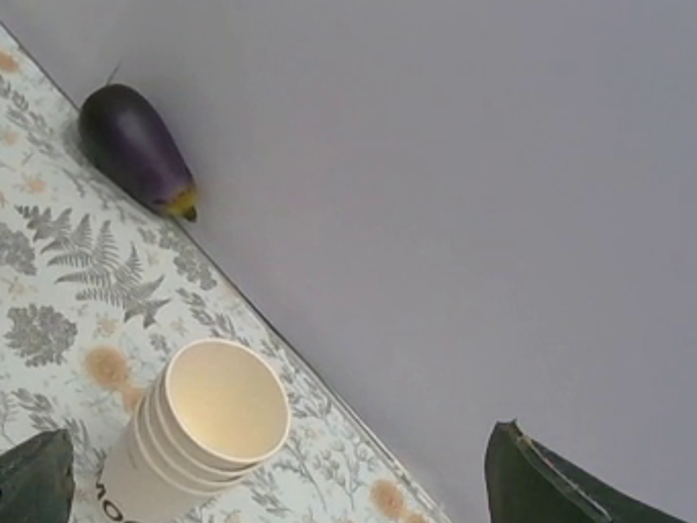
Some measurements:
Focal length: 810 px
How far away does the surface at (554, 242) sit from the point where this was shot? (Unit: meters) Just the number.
0.661
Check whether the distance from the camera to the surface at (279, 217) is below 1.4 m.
yes
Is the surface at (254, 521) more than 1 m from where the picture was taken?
no
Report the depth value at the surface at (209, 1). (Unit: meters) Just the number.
0.736
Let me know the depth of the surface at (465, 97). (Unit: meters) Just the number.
0.659
